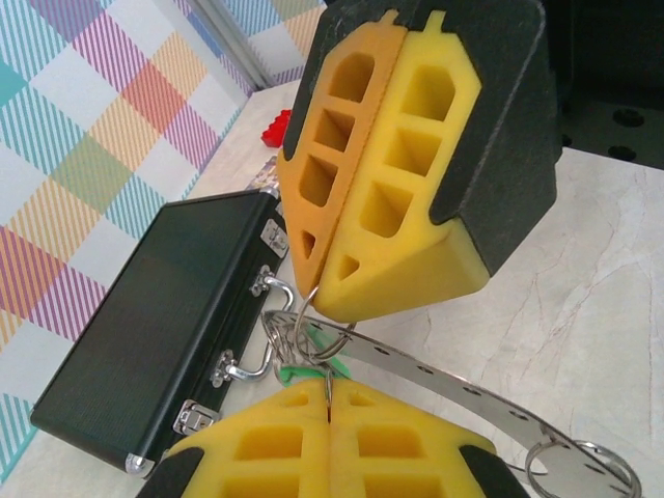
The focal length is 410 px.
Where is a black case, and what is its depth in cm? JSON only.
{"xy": [181, 305], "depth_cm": 40.2}
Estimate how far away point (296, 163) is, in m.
0.10
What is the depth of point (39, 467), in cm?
46.8
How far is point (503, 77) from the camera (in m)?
0.07
